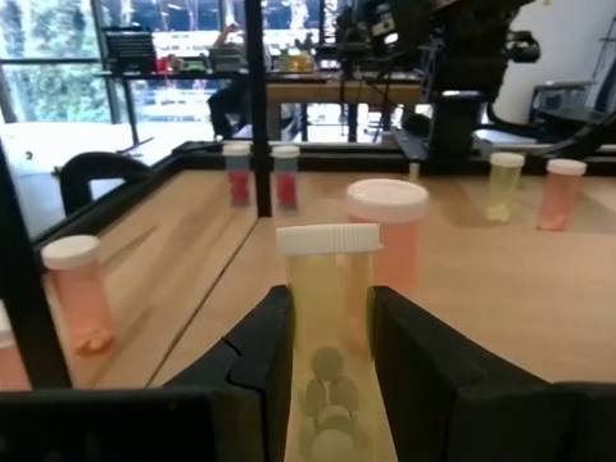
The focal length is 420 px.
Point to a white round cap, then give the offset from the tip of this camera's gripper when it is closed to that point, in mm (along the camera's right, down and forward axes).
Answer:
(329, 240), offset (0, -18, -7)

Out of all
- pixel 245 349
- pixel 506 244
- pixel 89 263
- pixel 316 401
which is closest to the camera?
pixel 245 349

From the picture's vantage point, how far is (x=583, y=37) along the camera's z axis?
322.5 cm

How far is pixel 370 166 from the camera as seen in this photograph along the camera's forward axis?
534 millimetres

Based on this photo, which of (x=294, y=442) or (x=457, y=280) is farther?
(x=457, y=280)

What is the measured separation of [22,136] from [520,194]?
3995mm

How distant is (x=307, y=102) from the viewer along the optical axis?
1.66 meters

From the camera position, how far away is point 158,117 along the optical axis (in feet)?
11.34

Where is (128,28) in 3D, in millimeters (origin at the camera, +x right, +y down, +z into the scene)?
(-1384, -1559, 3139)

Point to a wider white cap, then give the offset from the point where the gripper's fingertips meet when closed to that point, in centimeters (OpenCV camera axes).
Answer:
[389, 198], offset (2.1, -3.1, 2.9)

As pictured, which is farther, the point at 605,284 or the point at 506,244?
the point at 506,244

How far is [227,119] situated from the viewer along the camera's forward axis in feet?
10.35

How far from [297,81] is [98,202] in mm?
1498

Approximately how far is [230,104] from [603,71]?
2892 millimetres

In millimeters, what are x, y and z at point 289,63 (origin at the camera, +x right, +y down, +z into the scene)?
(-94, -816, 2028)

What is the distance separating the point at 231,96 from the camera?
312.1 centimetres

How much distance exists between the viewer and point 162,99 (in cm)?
340.5

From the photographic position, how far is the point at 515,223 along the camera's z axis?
1.256ft

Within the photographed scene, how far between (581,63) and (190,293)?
395.1 cm
